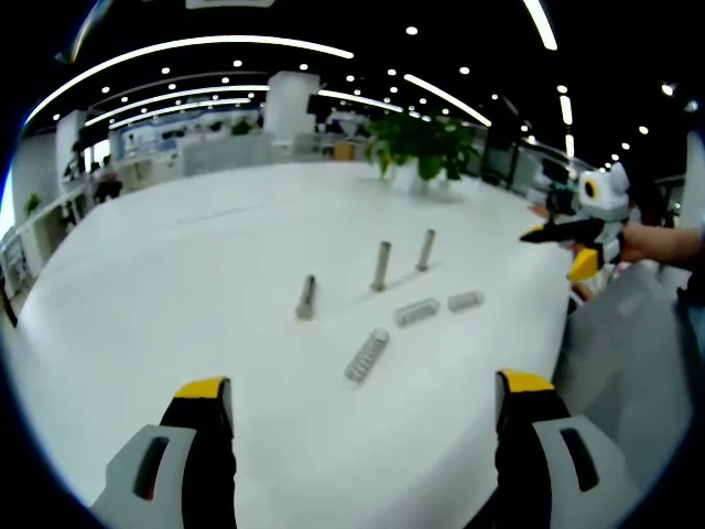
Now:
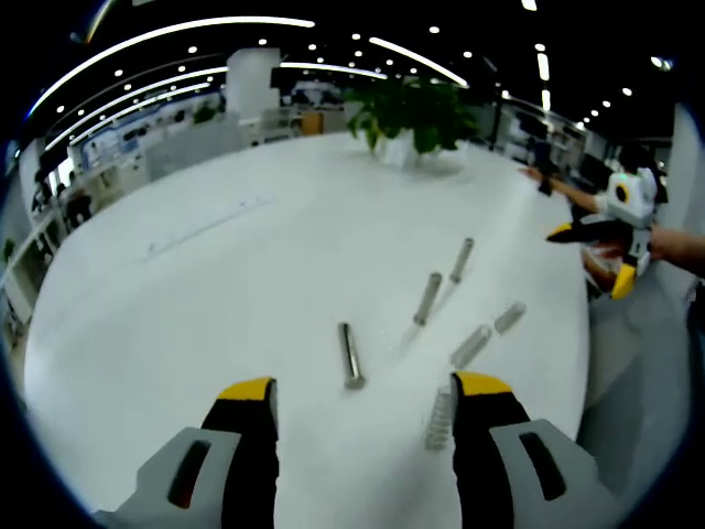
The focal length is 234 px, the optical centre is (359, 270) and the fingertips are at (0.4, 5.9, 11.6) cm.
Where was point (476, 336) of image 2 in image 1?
[421, 304]
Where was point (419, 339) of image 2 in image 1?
[371, 300]
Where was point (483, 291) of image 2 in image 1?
[445, 281]
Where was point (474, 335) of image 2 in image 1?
[419, 303]
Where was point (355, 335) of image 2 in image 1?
[318, 287]
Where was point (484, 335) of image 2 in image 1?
[430, 306]
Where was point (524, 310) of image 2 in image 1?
[483, 299]
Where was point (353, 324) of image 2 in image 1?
[319, 280]
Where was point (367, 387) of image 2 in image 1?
[316, 319]
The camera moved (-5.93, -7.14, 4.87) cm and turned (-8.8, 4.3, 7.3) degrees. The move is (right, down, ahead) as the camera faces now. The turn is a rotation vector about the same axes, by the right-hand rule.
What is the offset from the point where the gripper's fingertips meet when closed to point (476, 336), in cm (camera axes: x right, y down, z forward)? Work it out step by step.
Match in image 1: (421, 304)
Lens distortion: too large to triangulate
Depth by eye ≈ 20.3 cm
Right of the camera ≈ 11.4 cm
Down from the camera ≈ 6.5 cm
Offset = (right, down, depth) − fingertips = (11.4, 6.5, 20.3) − (0.4, 5.9, 11.6) = (11.0, 0.6, 8.7) cm
Would closing now pinch that exact spot? no
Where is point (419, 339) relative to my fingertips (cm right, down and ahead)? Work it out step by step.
Match in image 1: (371, 300)
Lens distortion: small
Corrected for the turn = (371, 300) rotated by (8.8, -4.3, -7.3) degrees = (355, 263)
Disparity in y = 263 − 339 = -76 px
Pixels from centre = 263 − 270 = -7 px
Depth = (focal length × move down − pixels from centre × move ahead) ÷ disparity = (234 × (-7.14) − (-7) × 4.87) ÷ (-76) = (-1670.76 − (-34.09)) ÷ (-76) = -1636.67 ÷ (-76) = 21.5 cm
Right of the camera ≈ 5.8 cm
Down from the camera ≈ 6.8 cm
Offset = (right, down, depth) − fingertips = (5.8, 6.8, 21.5) − (0.4, 5.9, 11.6) = (5.4, 0.9, 9.9) cm
Would closing now pinch that exact spot? no
